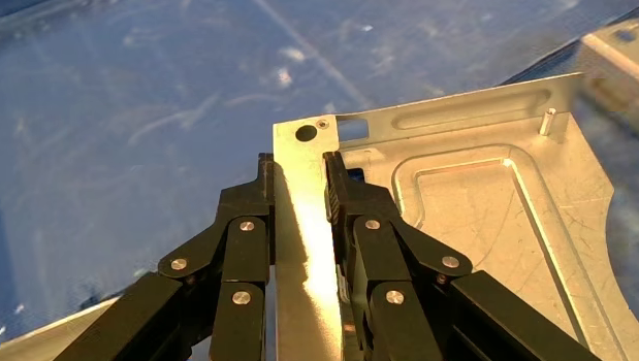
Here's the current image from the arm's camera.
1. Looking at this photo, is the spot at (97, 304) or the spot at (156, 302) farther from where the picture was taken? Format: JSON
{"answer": "spot at (97, 304)"}
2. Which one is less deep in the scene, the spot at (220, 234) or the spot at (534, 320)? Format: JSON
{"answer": "spot at (534, 320)"}
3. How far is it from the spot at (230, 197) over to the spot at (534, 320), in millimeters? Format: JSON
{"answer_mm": 86}
